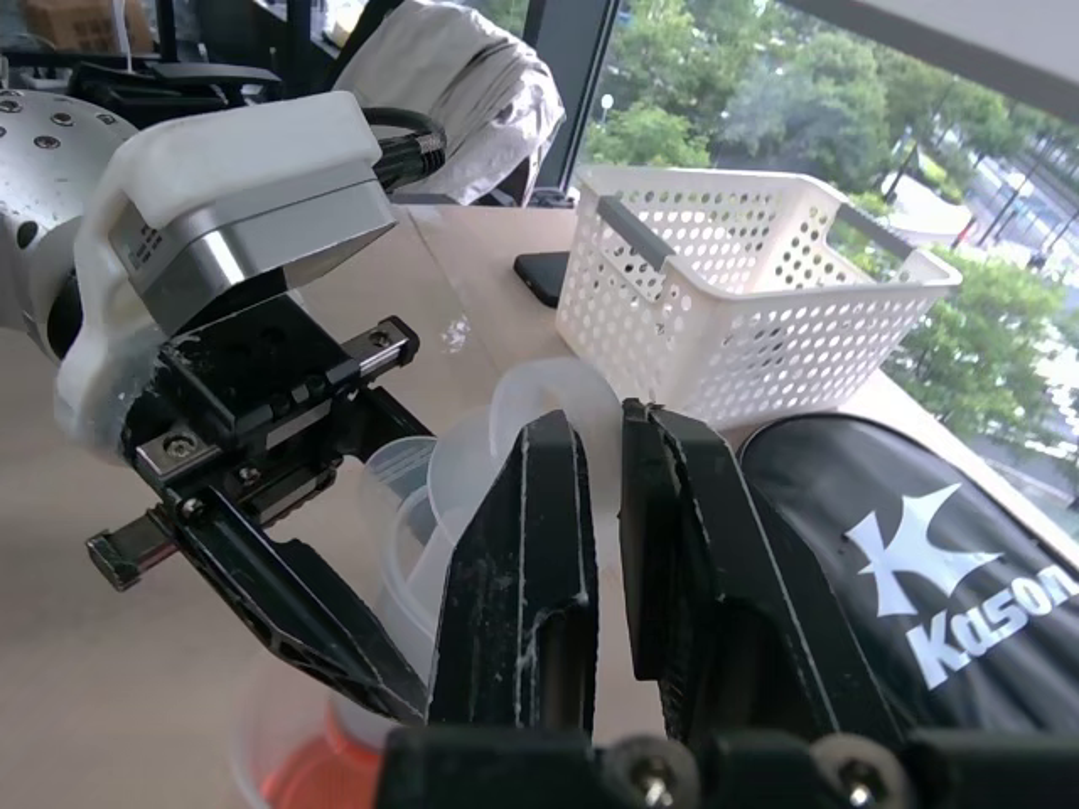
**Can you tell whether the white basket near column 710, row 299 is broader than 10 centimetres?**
Yes

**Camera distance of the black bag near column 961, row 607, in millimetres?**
Roughly 328 millimetres

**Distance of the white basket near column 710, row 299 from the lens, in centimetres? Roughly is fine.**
Roughly 36 centimetres

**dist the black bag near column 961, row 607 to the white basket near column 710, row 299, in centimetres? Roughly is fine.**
Roughly 20 centimetres

